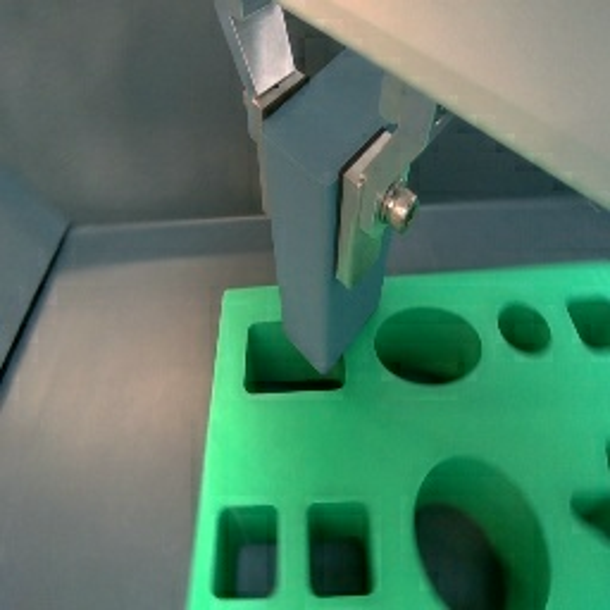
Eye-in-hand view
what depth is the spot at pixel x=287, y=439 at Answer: Approx. 17.8cm.
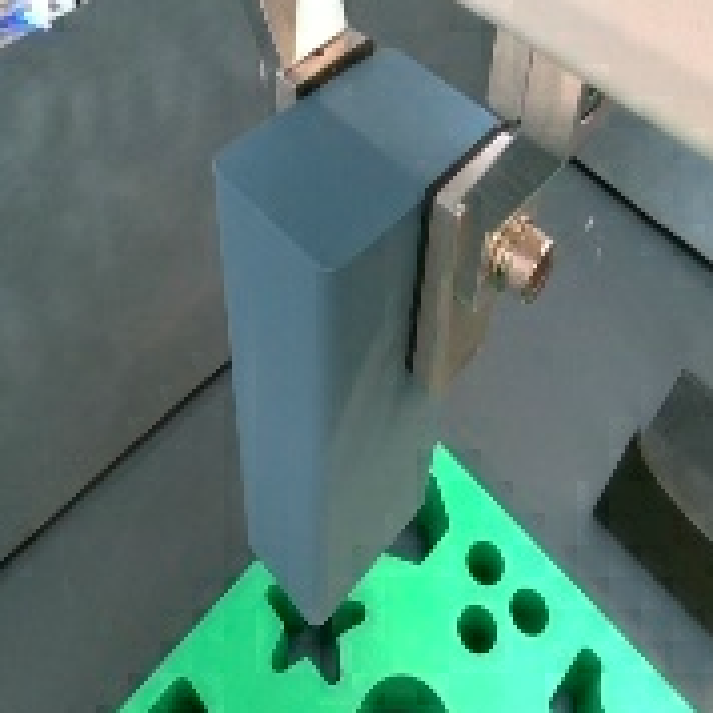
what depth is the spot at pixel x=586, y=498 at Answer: Approx. 44.6cm.
